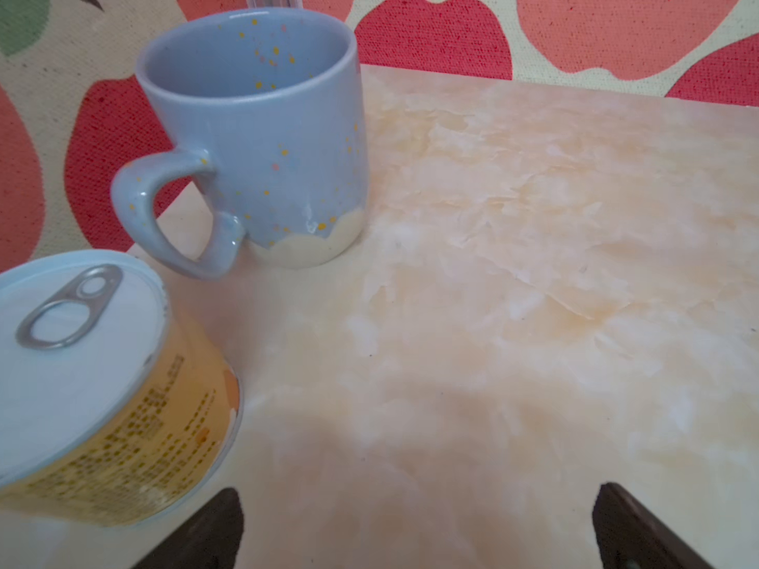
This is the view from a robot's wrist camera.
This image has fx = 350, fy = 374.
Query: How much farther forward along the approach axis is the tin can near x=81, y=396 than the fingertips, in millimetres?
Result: 14 mm
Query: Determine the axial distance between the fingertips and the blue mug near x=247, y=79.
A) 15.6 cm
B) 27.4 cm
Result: A)
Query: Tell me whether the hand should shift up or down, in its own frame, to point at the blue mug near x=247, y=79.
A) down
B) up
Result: B)
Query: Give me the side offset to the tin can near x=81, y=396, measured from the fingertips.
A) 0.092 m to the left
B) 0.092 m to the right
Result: A)
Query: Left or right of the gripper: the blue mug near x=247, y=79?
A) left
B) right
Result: A)
